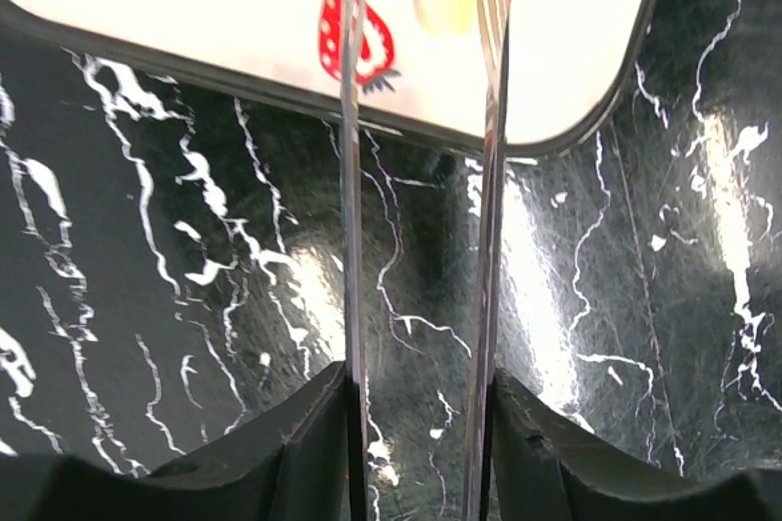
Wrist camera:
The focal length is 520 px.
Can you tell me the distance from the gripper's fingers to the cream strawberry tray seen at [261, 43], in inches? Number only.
6.0
